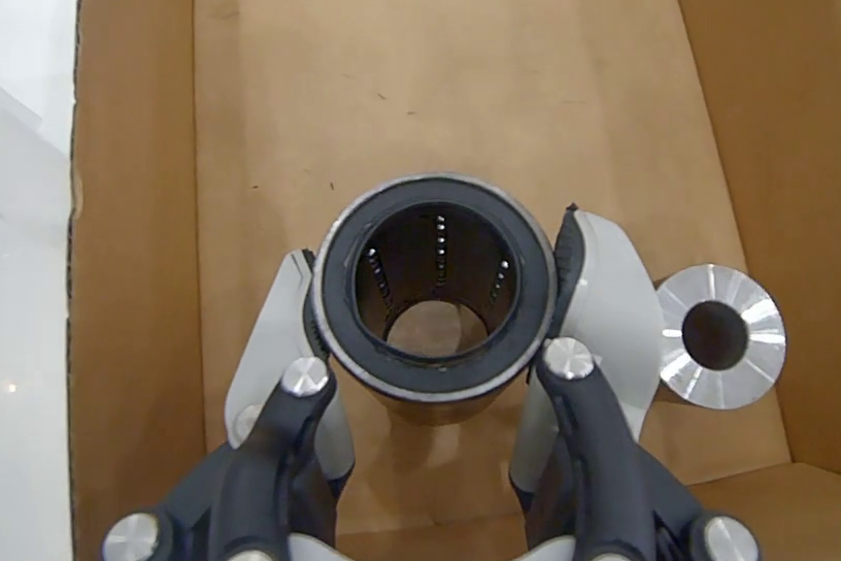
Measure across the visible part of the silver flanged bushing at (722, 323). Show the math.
Physical size ≈ 3.8 cm
Endpoints: (720, 265), (725, 409)
Apparent size = √((725 − 720)² + (409 − 265)²) = 144 px
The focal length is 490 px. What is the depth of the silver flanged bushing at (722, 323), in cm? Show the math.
Distance from the camera = focal length × physical size / apparent size = 490 × 3.8 / 144 = 12.9 cm
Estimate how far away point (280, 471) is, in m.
0.073
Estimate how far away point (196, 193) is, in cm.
18.1
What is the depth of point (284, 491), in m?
0.071
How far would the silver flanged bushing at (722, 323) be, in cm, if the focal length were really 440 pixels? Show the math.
Distance from the camera = focal length × physical size / apparent size = 440 × 3.8 / 144 = 11.6 cm
